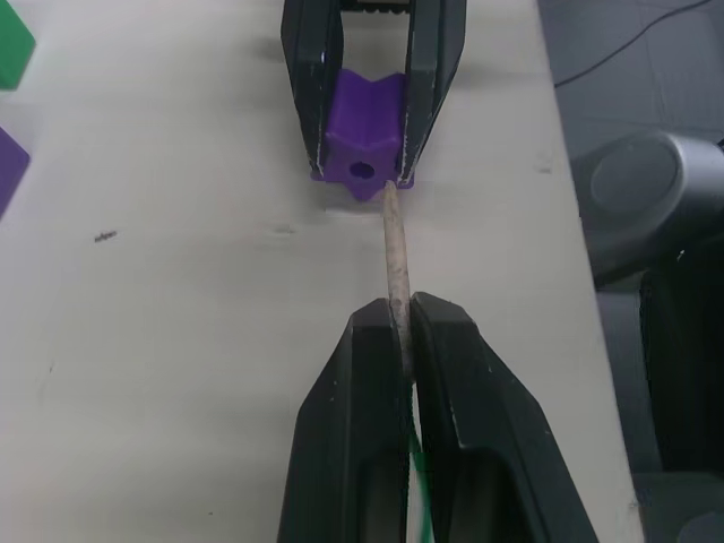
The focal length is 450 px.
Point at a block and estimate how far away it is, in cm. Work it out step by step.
Position in the image: (364, 143)
Opposite edges: (350, 192), (379, 79)
Size in pixels = sqrt((379 - 350)**2 + (192 - 79)**2) = 117 px
Physical size ~ 3.4 cm
Distance from the camera = focal length * physical size / size in pixels = 450 * 3.4 / 117 = 13.1 cm
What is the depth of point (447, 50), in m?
0.12
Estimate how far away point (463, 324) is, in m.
0.08
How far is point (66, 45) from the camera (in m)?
0.18
